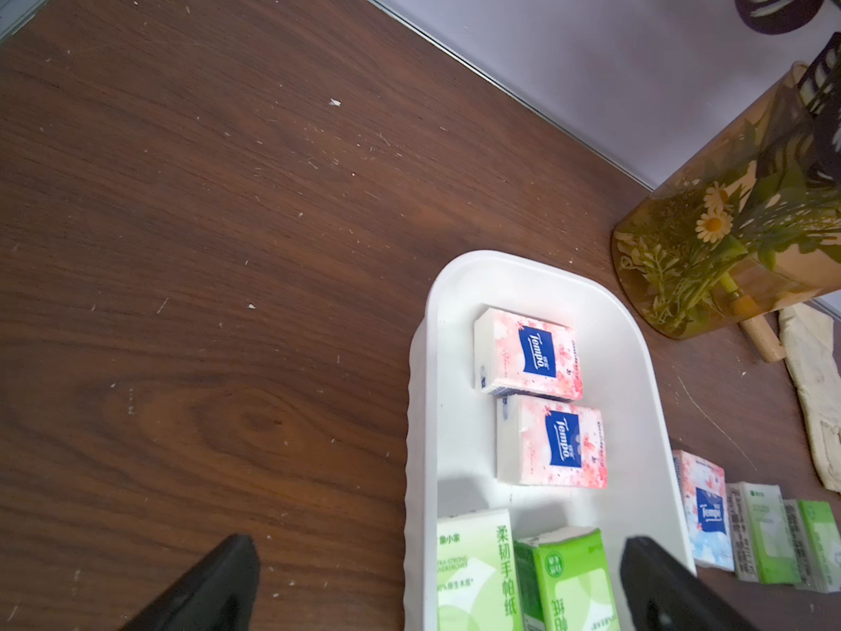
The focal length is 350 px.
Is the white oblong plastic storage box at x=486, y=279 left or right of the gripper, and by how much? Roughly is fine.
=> right 3 centimeters
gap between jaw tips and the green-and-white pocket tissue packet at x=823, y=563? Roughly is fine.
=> about 43 centimeters
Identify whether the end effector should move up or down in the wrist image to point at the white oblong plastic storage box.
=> up
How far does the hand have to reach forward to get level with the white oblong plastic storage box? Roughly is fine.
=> about 16 centimeters
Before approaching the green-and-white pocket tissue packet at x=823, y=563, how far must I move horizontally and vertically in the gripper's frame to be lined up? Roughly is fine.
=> right 34 centimeters; down 22 centimeters
